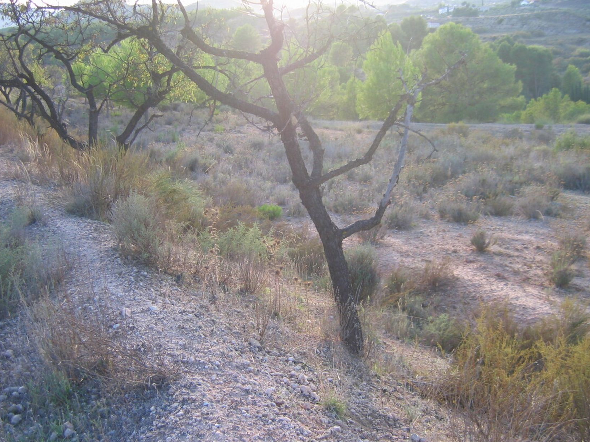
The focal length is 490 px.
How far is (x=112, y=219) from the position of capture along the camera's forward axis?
18.8 feet

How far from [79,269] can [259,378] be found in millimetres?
2217

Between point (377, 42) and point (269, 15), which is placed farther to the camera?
point (377, 42)

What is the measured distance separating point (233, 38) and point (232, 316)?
520 centimetres

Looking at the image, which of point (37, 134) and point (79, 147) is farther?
point (37, 134)

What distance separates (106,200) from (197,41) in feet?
9.01

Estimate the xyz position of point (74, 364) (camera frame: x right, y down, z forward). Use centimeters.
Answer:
(-141, 92, 314)

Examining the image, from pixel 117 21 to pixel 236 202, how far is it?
6.04 metres

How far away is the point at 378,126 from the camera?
29014 millimetres

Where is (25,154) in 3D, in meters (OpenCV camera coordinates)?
(-4.95, -1.23, 9.08)

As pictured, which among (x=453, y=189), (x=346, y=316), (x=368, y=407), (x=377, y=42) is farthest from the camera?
(x=453, y=189)

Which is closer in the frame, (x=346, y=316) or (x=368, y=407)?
(x=368, y=407)

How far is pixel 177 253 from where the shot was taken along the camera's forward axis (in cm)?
526

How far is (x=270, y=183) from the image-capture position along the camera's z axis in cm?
1325

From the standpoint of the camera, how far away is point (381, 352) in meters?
4.68

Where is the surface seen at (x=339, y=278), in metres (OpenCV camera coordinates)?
(0.45, 0.57, 4.86)

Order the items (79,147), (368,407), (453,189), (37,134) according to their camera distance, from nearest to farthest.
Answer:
(368,407) < (79,147) < (37,134) < (453,189)

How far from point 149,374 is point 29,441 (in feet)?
2.33

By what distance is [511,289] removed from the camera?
7591 millimetres

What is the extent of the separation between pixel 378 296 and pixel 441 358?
199 centimetres

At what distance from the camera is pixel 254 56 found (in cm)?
468

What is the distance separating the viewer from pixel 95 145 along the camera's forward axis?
28.0 feet

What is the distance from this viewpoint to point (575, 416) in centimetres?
363
